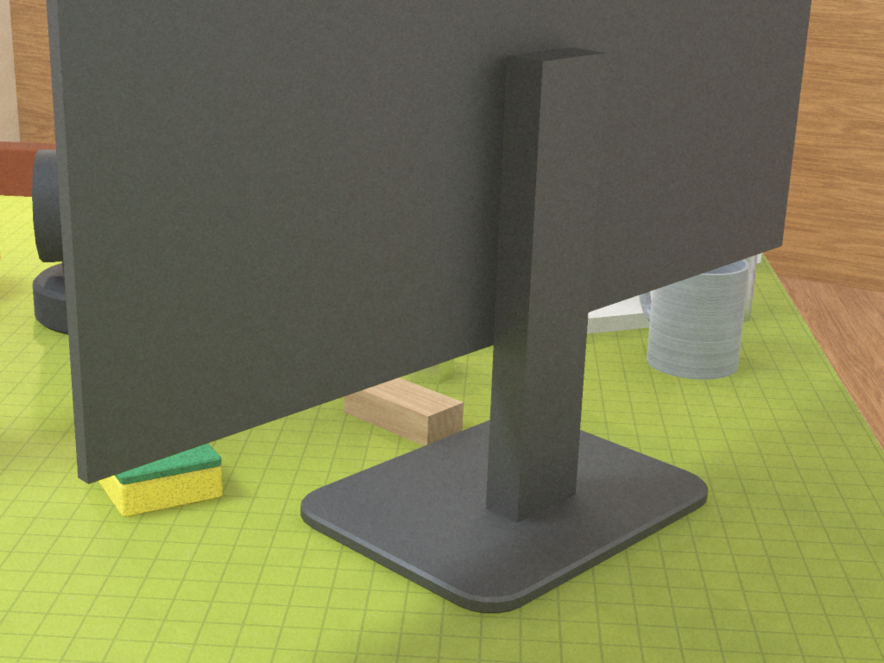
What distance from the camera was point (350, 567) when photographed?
2.495ft

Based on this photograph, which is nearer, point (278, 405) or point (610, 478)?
point (278, 405)

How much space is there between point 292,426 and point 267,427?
1.7 cm

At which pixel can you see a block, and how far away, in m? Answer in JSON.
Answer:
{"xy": [407, 410], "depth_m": 0.921}

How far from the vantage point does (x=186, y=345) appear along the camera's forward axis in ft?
2.019

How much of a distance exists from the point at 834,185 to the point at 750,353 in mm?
3288

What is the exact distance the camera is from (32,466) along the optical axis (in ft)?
2.852

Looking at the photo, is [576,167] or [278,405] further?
[576,167]

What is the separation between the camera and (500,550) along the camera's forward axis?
76.4 centimetres

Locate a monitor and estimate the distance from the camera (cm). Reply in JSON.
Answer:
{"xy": [408, 240], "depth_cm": 70.4}

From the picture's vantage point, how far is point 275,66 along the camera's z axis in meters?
0.611

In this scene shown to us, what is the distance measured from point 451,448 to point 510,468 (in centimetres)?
10.8

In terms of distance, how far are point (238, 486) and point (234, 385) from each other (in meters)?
0.223

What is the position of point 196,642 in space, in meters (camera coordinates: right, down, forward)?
(-0.125, 0.158, 0.684)

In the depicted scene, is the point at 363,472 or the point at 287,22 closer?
the point at 287,22

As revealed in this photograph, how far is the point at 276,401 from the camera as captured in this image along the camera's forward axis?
66.6cm

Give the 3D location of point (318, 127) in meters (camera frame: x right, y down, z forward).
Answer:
(-0.059, -0.097, 0.639)

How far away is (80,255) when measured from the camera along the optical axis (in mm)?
562

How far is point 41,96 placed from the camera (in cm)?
554.0
